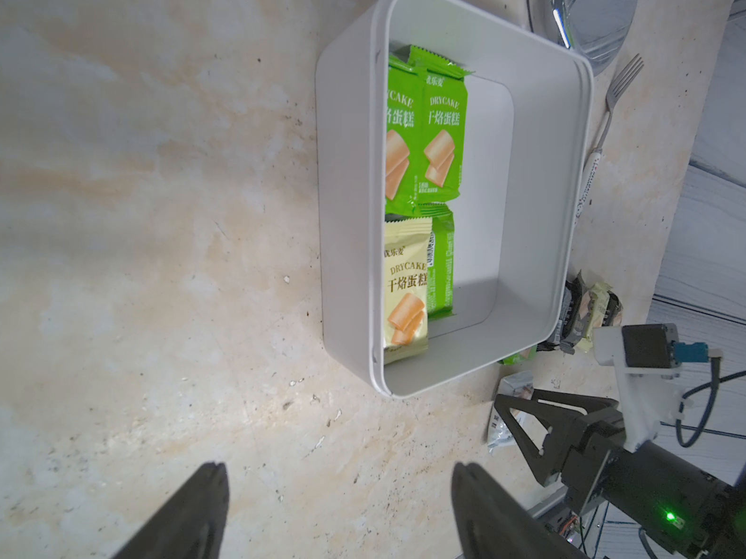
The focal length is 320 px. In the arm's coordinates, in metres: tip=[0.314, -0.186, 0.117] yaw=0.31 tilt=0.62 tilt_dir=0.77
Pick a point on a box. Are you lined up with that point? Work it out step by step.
Box: pixel (484, 188)
Spot straight below the gripper: (231, 348)
Gap right in the image ≈ 0.207 m
Gap up in the image ≈ 0.088 m
Image right, in the arm's axes = (cos(yaw), sin(yaw)) = (cos(0.31), sin(0.31)) = (0.952, 0.305)
Image up, in the arm's axes = (-sin(yaw), cos(yaw)) = (-0.305, 0.952)
Move = gap right × image right + gap up × image up = 0.207 × (0.952, 0.305) + 0.088 × (-0.305, 0.952) = (0.170, 0.147) m
Target = tip + move = (0.314, -0.186) + (0.170, 0.147) = (0.484, -0.039) m
Length of the move = √(0.170² + 0.147²) = 0.225 m
Lined up (within 0.02 m)? 0.225 ≥ 0.02, so no
